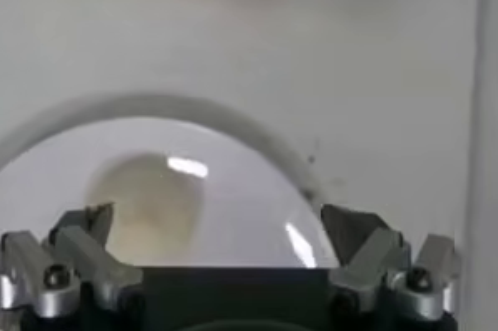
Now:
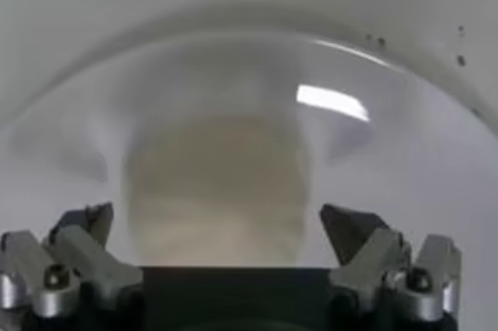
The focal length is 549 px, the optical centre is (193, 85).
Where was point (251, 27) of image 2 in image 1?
[187, 110]
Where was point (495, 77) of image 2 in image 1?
[333, 169]
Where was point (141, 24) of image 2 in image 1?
[118, 96]
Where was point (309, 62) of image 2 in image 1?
[216, 142]
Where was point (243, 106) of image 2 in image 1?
[170, 160]
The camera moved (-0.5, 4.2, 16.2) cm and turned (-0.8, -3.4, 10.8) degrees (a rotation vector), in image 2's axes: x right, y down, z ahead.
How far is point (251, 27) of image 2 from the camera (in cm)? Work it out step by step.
Same point in image 1: (187, 110)
Lens distortion: small
Without the rotation = (187, 110) rotated by (0.8, 3.4, -10.8) degrees = (223, 100)
Shift in y = 100 - 27 = 73 px
Pixels from centre = 100 - 85 = 15 px
Depth = (focal length * move down - pixels from centre * move ahead) / shift = (549 * 4.2 - 15 * 16.2) / 73 = (2305.8 - 243) / 73 = 2062.8 / 73 = 28.3 cm
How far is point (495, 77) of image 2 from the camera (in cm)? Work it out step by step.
Same point in image 1: (333, 169)
Lens distortion: small
Without the rotation = (333, 169) rotated by (0.8, 3.4, -10.8) degrees = (381, 131)
Shift in x = 381 - 495 = -114 px
Pixels from centre = 381 - 193 = 188 px
Depth = (focal length * move right - pixels from centre * move ahead) / shift = (549 * (-0.5) - 188 * 16.2) / (-114) = (-274.5 - 3045.6) / (-114) = -3320.1 / (-114) = 29.1 cm
